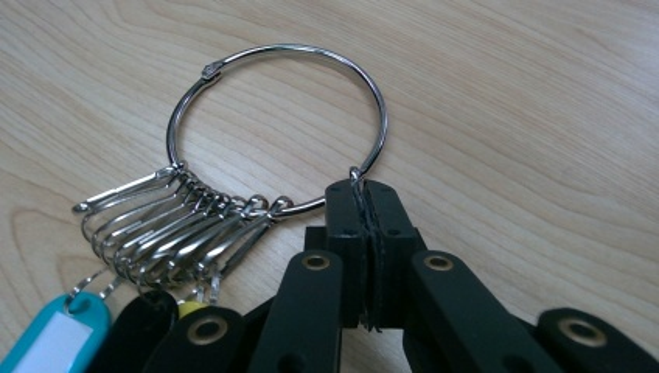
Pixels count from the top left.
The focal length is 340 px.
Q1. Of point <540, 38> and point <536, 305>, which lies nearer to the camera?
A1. point <536, 305>

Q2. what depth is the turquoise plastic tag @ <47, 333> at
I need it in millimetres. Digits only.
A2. 94

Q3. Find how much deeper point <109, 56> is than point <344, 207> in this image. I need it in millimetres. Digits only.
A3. 67

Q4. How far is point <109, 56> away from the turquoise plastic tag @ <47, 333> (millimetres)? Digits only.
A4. 123

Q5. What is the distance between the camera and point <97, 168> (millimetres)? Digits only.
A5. 128

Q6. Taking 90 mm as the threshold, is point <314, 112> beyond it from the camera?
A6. Yep.

